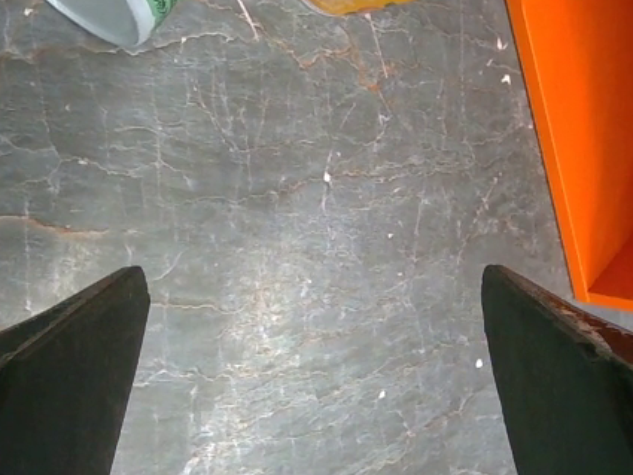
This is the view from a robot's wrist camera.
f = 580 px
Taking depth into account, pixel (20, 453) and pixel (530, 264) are 41.7 cm apart.
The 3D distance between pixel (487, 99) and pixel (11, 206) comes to 30.4 cm.
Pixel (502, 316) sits 13.0 cm from the camera.
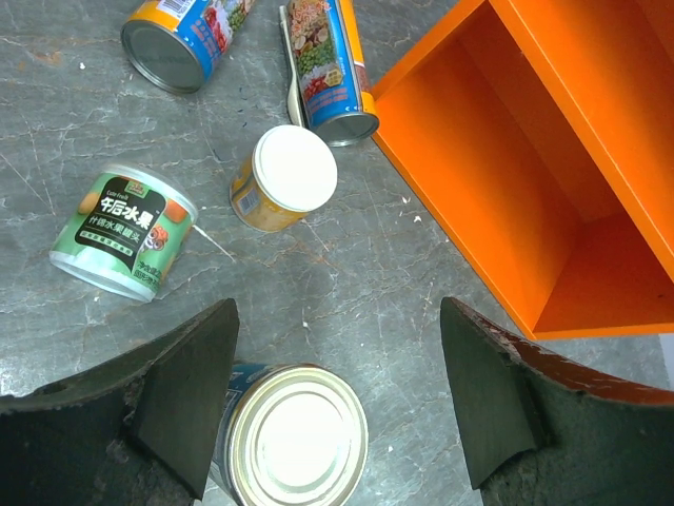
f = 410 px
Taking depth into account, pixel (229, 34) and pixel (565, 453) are 36.2 cm apart.
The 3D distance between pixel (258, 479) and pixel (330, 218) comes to 24.1 cm.
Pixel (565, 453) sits 6.4 cm from the camera.
